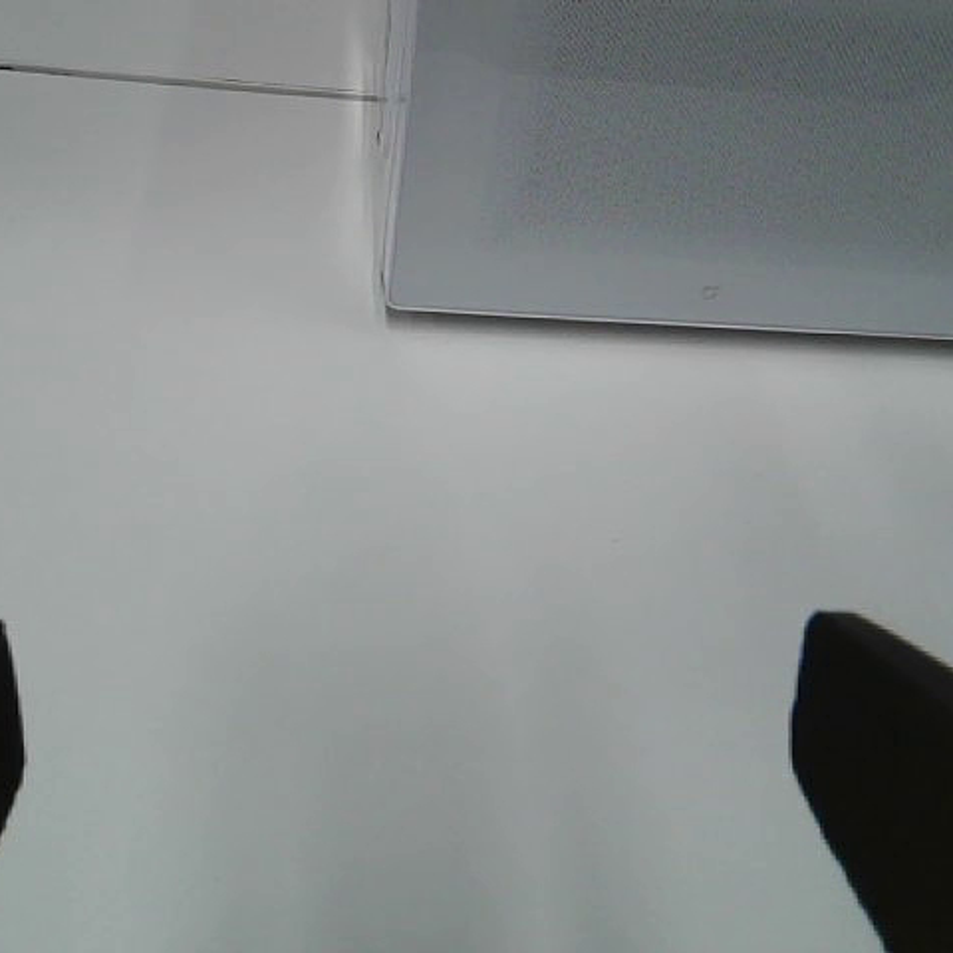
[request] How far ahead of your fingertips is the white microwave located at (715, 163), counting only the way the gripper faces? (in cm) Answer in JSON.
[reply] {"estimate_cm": 37.0}
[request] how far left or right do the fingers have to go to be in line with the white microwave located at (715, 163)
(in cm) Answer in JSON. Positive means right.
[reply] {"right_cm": 14.6}
